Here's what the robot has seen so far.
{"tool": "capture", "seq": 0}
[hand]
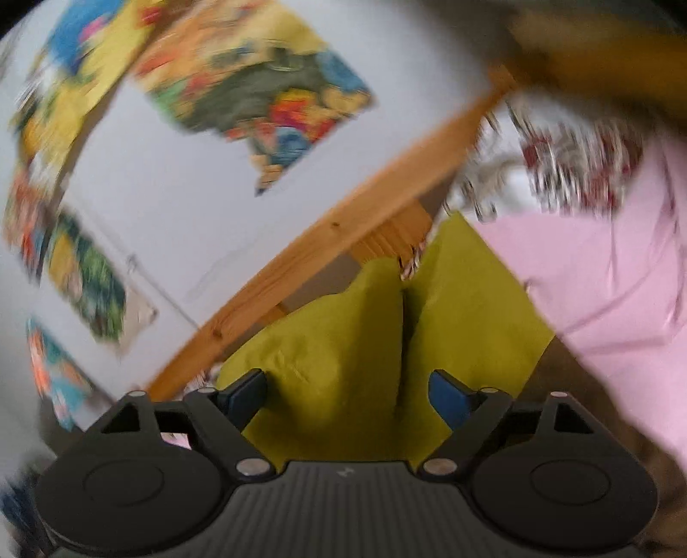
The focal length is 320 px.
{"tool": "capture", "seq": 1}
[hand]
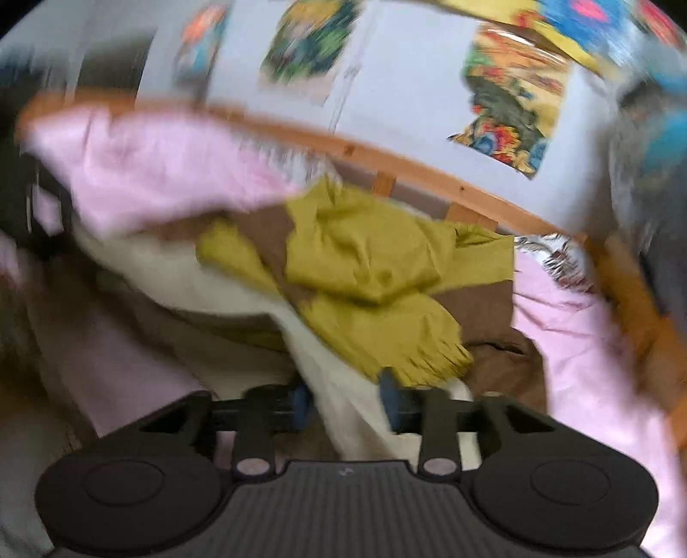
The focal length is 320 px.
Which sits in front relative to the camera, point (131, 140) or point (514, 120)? Pretty sure it's point (131, 140).
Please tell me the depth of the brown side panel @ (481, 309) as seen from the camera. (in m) It's 0.404 m away.
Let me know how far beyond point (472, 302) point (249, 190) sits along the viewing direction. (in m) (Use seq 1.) It's 0.174 m deeper.
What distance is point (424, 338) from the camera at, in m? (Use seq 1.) I'd estimate 0.332 m.
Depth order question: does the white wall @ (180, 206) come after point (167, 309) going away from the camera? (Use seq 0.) no
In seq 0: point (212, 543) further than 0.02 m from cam yes
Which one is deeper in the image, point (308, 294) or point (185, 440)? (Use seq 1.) Point (308, 294), I'd say.
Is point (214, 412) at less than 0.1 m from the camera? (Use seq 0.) yes
